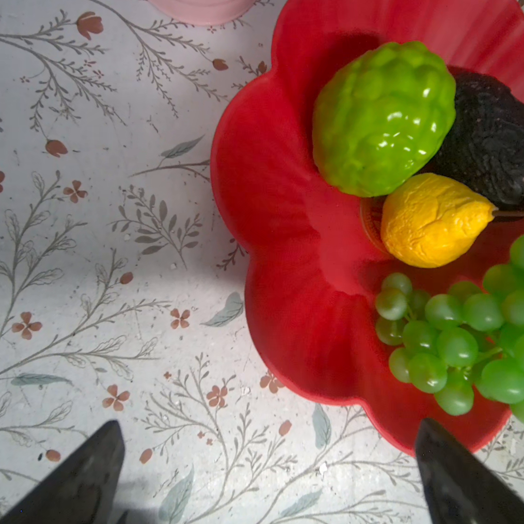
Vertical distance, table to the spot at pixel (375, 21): 3.6 centimetres
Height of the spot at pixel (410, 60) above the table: 7.2 centimetres
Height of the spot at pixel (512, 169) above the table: 5.4 centimetres
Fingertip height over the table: 10.4 centimetres
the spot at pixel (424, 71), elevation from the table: 7.4 centimetres
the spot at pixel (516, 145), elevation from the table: 5.5 centimetres
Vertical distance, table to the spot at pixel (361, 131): 6.1 centimetres
